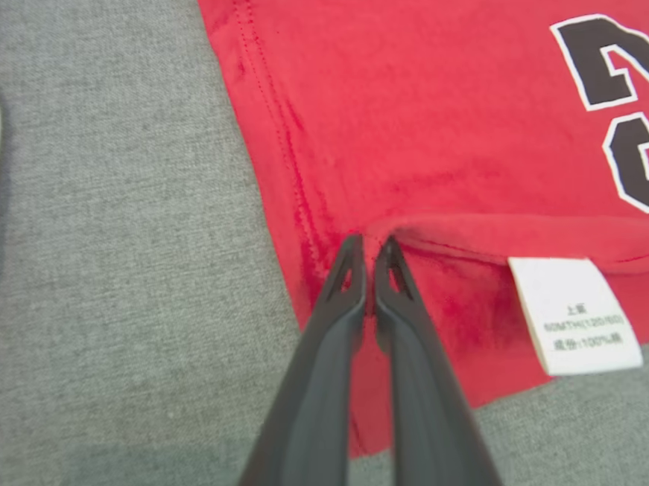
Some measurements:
<question>Estimate the distance between the camera and pixel (421, 61). In meters, please. No need to be exact.</question>
<answer>About 0.14 m</answer>
<question>What's the depth to pixel (453, 81)? In meters, please. No need to be exact.</question>
<answer>About 0.14 m</answer>
<question>What is the distance between the camera and pixel (469, 359)? In meters, please. No need to be exact.</question>
<answer>About 0.13 m</answer>
<question>How far does pixel (283, 246) sit from pixel (469, 359)? In meters, please. No need to be exact.</question>
<answer>About 0.08 m</answer>
<question>Looking at this photo, what's the depth of pixel (283, 246)? In meters, please. No need to be exact.</question>
<answer>About 0.12 m</answer>
<question>For this image, determine the depth of pixel (164, 149). In meters, please. No need to be exact.</question>
<answer>About 0.13 m</answer>
<question>distance from camera to pixel (250, 65)? In meters, please. No need to be exact.</question>
<answer>About 0.13 m</answer>
